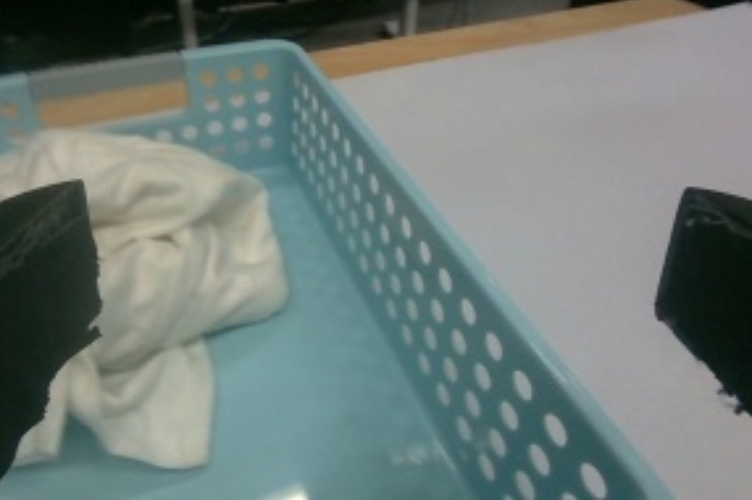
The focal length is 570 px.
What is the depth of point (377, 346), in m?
0.260
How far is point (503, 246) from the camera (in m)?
0.316
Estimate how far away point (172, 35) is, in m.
2.070
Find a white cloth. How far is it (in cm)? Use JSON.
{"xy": [193, 282], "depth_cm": 24.0}
